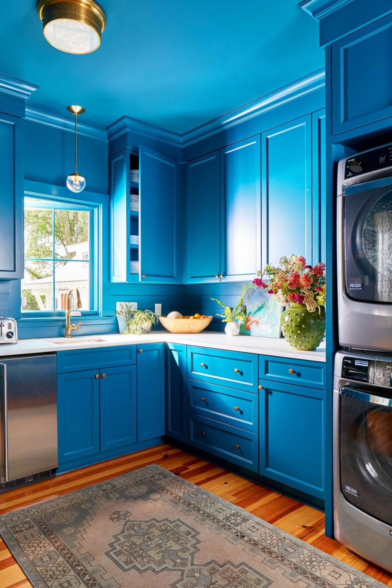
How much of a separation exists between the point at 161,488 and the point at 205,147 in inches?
106

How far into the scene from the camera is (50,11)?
2.02 meters

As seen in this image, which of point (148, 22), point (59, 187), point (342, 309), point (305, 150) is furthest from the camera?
point (59, 187)

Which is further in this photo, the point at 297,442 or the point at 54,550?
the point at 297,442

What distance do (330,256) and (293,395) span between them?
32.5 inches

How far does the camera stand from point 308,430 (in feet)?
7.22

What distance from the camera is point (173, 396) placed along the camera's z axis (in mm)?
3156

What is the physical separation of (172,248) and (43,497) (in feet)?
7.06

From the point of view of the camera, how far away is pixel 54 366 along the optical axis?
2.65m

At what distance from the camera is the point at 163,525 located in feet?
6.74

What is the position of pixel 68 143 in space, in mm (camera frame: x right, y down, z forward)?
(-1061, -1254, 3400)

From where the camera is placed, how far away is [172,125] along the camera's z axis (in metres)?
3.49

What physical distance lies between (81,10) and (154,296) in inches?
91.5

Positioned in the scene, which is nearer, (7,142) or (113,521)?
(113,521)

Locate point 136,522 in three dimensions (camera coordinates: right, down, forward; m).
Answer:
(-0.31, 1.17, 2.09)

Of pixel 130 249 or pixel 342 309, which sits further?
pixel 130 249

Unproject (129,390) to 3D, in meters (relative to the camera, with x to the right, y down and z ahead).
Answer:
(-0.49, 0.70, 2.99)

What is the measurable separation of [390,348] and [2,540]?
1.99 meters

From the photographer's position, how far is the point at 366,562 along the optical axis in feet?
5.85

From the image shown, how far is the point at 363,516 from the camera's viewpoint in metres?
1.73

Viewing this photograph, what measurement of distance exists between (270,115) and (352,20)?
3.83 ft

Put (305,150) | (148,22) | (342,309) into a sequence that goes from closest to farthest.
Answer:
1. (342,309)
2. (148,22)
3. (305,150)

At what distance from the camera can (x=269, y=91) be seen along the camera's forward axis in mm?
2930
